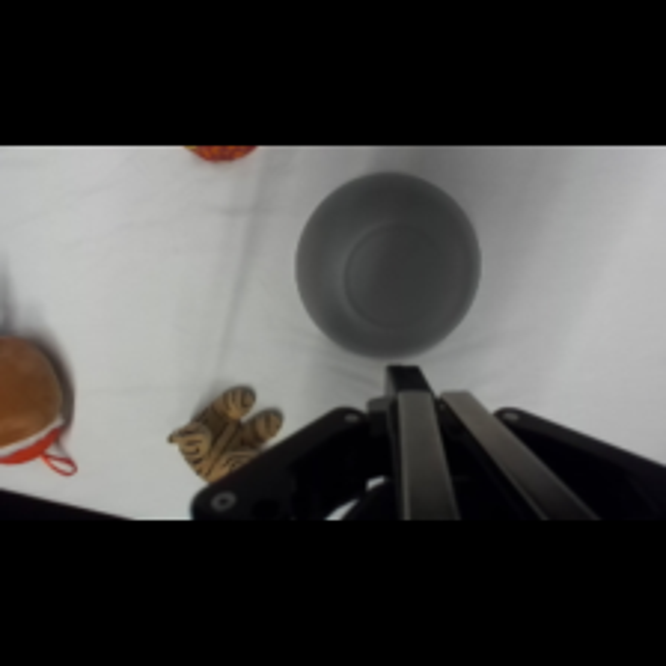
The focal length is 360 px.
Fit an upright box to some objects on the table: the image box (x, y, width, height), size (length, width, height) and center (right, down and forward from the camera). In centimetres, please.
- gray bowl: [297, 172, 185, 185]; [14.8, 14.4, 6.0]; [4.5, -5.6, 31.7] cm

